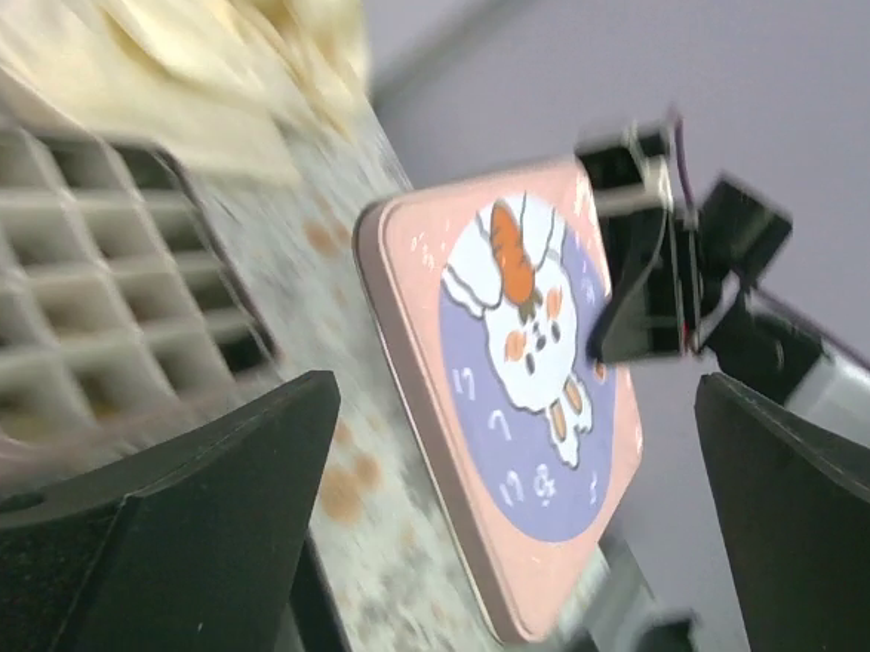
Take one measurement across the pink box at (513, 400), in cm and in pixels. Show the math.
Actual size ~ 18.1 cm
Edge pixels: (464, 182), (561, 608)
Apparent size = sqrt((561 - 464)**2 + (608 - 182)**2) = 437 px
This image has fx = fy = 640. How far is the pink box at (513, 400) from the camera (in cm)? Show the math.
Distance = focal length * actual size / apparent size = 640 * 18.1 / 437 = 26.5 cm
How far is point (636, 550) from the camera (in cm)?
86.7
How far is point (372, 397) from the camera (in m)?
0.594
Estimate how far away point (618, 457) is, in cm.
34.8
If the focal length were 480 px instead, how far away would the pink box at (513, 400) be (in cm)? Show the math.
Distance = focal length * actual size / apparent size = 480 * 18.1 / 437 = 19.9 cm
